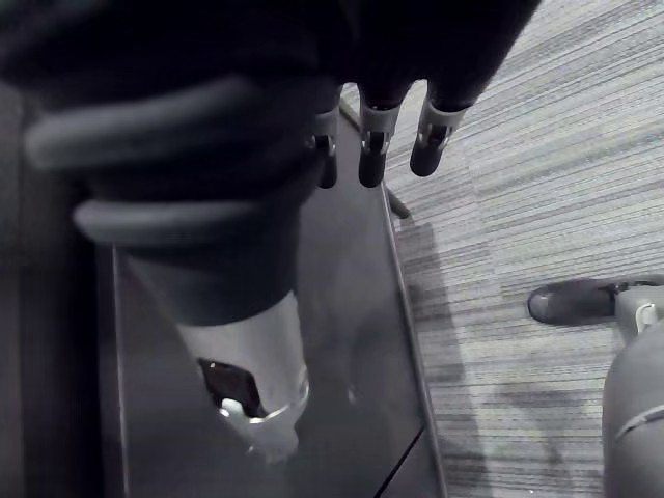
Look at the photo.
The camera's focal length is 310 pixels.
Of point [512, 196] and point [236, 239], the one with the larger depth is point [512, 196].
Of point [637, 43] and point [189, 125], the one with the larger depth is point [637, 43].
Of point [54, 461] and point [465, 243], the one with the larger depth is point [465, 243].
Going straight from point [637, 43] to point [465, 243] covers 42.5 cm.
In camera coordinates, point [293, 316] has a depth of 7.0 cm.
